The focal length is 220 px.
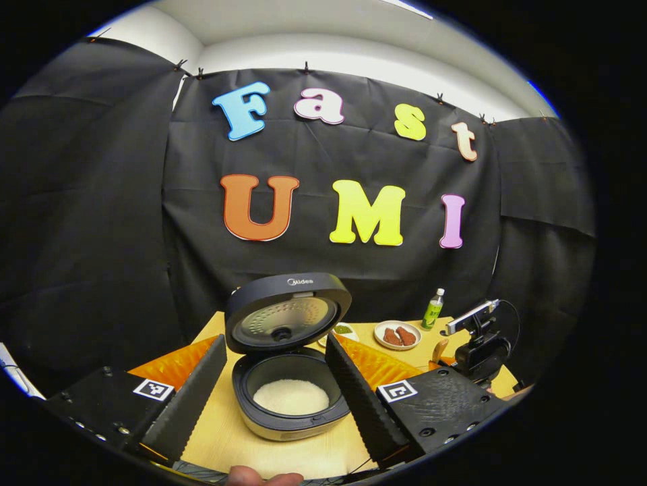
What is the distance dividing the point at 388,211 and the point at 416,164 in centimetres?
30.6

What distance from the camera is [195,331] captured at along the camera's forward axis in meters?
0.825

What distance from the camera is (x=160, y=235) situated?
0.689 m

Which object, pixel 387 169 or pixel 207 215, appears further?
pixel 387 169

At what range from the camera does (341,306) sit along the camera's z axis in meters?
0.364

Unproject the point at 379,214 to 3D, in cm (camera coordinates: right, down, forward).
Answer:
(24.4, -13.9, 90.6)

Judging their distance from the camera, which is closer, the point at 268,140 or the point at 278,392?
the point at 278,392

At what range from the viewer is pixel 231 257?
0.813 meters

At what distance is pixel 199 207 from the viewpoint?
75.2 cm

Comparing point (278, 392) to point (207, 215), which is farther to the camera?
point (207, 215)

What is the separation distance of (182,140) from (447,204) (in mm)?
1236

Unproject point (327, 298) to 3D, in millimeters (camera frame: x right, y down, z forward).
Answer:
(8, 99, 333)

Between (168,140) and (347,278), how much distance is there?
104.8 centimetres

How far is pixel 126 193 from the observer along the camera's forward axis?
49.6 cm

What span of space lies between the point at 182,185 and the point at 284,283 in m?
0.745

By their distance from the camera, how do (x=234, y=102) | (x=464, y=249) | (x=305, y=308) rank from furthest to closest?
(x=464, y=249) > (x=234, y=102) > (x=305, y=308)

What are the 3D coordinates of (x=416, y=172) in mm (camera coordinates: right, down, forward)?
(449, -365, 892)

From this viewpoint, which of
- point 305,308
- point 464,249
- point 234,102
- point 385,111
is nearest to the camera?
point 305,308

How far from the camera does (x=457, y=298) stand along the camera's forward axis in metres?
0.904

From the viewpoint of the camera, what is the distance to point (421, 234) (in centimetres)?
91.7

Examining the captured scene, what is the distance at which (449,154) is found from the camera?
34.37 inches

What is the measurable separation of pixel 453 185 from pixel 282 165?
2.698 feet

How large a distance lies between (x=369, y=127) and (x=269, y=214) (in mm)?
633
